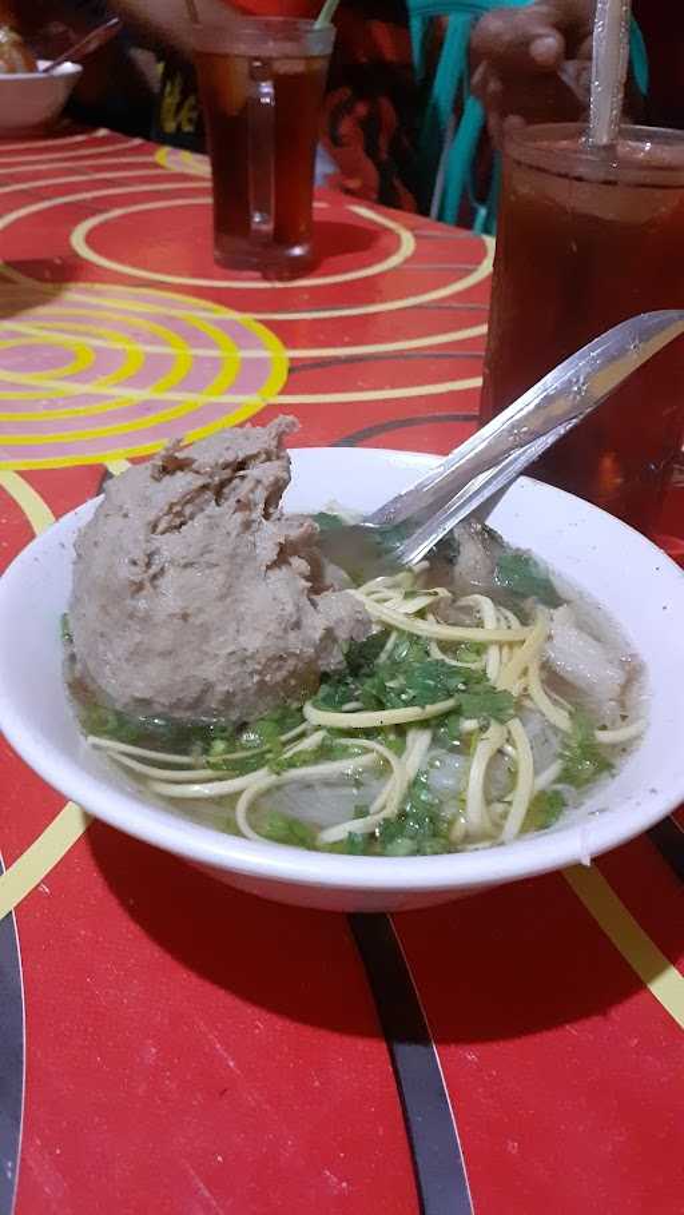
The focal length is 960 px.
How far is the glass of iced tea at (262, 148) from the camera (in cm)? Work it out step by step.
Edge pixels: (266, 19), (243, 271)
Actual size ≈ 14.8 cm
Size in the image = √((266 - 243)² + (271 - 19)²) = 253 px
Depth = focal length · actual size / size in the image = 960 · 14.8 / 253 = 56.2 cm
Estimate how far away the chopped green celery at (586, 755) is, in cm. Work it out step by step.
Edge pixels: (571, 717), (608, 773)
Actual size ≈ 1.8 cm
Size in the image = √((608 - 571)² + (773 - 717)²) = 67 px
Depth = focal length · actual size / size in the image = 960 · 1.8 / 67 = 25.8 cm
